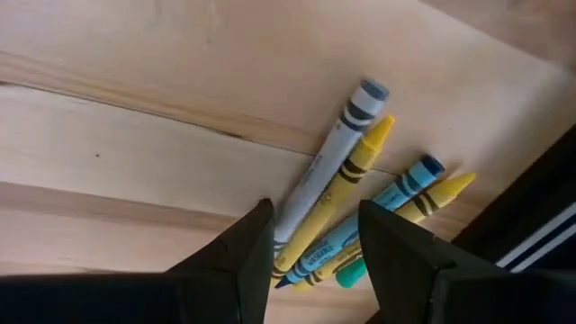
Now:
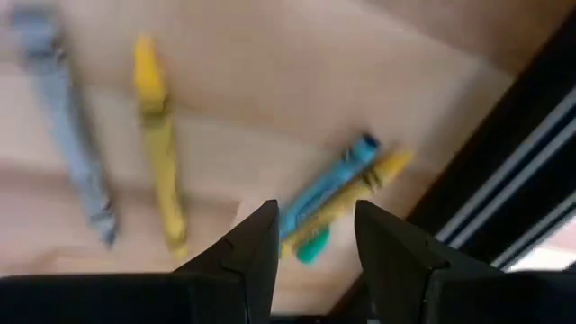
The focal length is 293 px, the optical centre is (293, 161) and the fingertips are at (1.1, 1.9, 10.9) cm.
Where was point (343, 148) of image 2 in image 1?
[400, 171]
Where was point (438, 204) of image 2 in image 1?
[497, 228]
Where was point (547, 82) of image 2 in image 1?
out of view
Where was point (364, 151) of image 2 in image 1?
[422, 174]
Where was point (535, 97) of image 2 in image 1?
out of view
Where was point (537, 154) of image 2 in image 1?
out of view
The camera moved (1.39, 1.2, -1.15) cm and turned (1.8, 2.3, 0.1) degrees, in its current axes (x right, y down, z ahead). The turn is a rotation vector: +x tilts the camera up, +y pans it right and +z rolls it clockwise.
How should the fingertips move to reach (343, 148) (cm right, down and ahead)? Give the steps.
In image 1: (400, 171)
Lens distortion: small
Without the rotation = (400, 171) rotated by (-1.8, -2.3, -0.1) degrees = (387, 180)
Parallax in x = 387 - 343 = 44 px
Pixels from centre = 387 - 293 = 94 px
Depth = (focal length * move right - pixels from centre * move ahead) / parallax = (293 * 1.39 - 94 * (-1.15)) / 44 = (407.27 - (-108.1)) / 44 = 515.37 / 44 = 11.7 cm
Right of the camera = (x - centre x) * depth / focal length = (343 - 293) * 11.7 / 293 = 2.0 cm
Down from the camera = (y - centre y) * depth / focal length = (148 - 161) * 11.7 / 293 = -0.5 cm
Offset = (right, down, depth) - fingertips = (2.0, -0.5, 11.7) - (1.1, 1.9, 10.9) = (0.9, -2.4, 0.8) cm
If I closed now, would that point be between the fingertips? no
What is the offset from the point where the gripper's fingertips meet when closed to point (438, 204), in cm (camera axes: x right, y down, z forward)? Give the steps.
In image 1: (497, 228)
Lens distortion: small
Without the rotation = (497, 228) rotated by (-1.8, -2.3, -0.1) degrees = (482, 235)
Parallax in x = 482 - 438 = 44 px
Pixels from centre = 482 - 293 = 189 px
Depth = (focal length * move right - pixels from centre * move ahead) / parallax = (293 * 1.39 - 189 * (-1.15)) / 44 = (407.27 - (-217.35)) / 44 = 624.62 / 44 = 14.2 cm
Right of the camera = (x - centre x) * depth / focal length = (438 - 293) * 14.2 / 293 = 7.0 cm
Down from the camera = (y - centre y) * depth / focal length = (204 - 161) * 14.2 / 293 = 2.1 cm
Offset = (right, down, depth) - fingertips = (7.0, 2.1, 14.2) - (1.1, 1.9, 10.9) = (5.9, 0.2, 3.3) cm
If I closed now, would that point be between the fingertips? no
